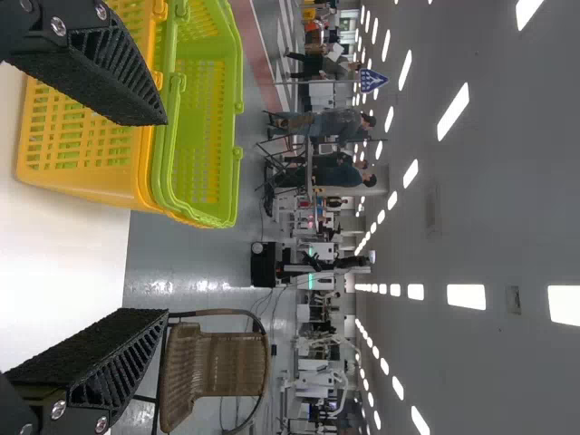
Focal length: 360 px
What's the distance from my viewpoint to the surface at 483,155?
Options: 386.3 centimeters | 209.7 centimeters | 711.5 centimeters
386.3 centimeters
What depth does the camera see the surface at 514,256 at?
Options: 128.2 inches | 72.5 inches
128.2 inches
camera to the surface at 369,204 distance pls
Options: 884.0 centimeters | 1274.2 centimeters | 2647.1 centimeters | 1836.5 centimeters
884.0 centimeters
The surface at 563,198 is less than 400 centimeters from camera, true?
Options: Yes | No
Yes
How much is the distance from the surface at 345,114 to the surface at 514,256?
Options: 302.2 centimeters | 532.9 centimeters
302.2 centimeters
